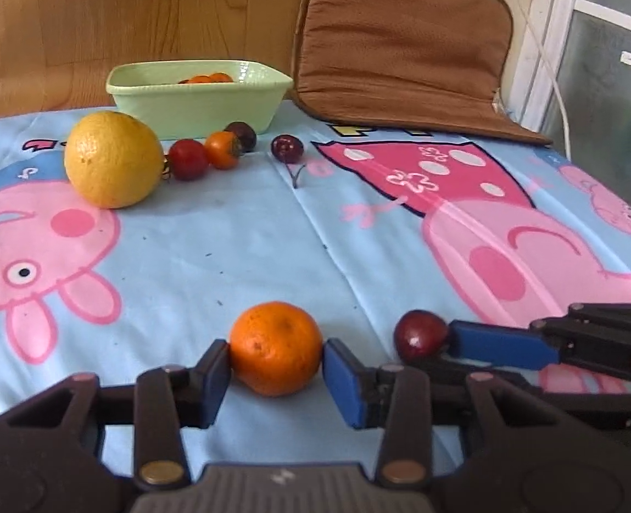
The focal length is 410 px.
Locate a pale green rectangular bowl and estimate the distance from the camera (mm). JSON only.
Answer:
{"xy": [199, 101], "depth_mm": 315}

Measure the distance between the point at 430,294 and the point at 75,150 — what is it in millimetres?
224

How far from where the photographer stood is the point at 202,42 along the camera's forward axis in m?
0.460

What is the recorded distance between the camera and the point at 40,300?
16.8 cm

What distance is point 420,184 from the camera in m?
0.325

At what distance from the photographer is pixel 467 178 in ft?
1.159

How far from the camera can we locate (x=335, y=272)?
0.725 ft

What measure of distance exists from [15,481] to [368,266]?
20.1 cm

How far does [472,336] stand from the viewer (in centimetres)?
17.6

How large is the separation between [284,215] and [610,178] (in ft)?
1.903

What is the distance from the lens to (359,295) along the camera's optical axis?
0.211 metres

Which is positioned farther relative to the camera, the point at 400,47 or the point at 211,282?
the point at 400,47

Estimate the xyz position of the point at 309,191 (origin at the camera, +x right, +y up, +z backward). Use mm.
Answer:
(-4, 46, -287)

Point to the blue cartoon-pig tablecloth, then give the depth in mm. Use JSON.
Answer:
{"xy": [218, 229], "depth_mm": 237}

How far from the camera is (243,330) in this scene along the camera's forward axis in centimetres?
14.4

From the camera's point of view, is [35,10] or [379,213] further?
[35,10]

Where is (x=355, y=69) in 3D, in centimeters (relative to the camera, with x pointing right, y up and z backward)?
(5.9, 25.9, -52.7)

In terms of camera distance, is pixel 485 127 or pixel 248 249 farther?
pixel 485 127

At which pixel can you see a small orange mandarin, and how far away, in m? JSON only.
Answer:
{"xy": [275, 348], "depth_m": 0.138}

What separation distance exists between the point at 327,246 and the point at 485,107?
51.2cm
